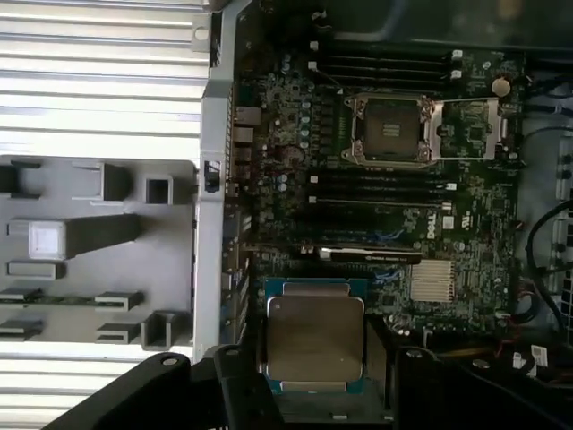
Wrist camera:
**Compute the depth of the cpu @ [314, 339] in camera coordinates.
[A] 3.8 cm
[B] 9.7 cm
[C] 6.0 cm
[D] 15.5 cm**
D

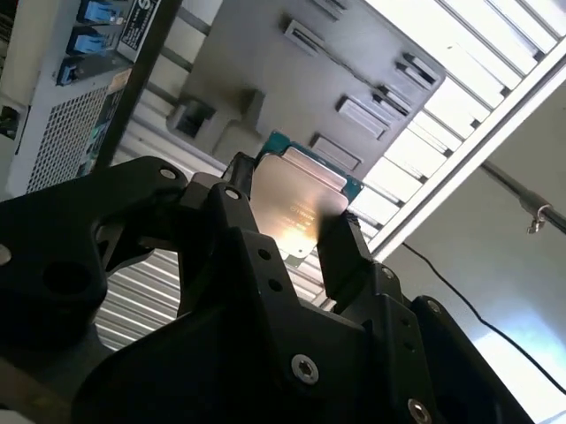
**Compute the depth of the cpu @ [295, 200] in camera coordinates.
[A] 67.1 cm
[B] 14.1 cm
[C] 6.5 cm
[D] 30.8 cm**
B

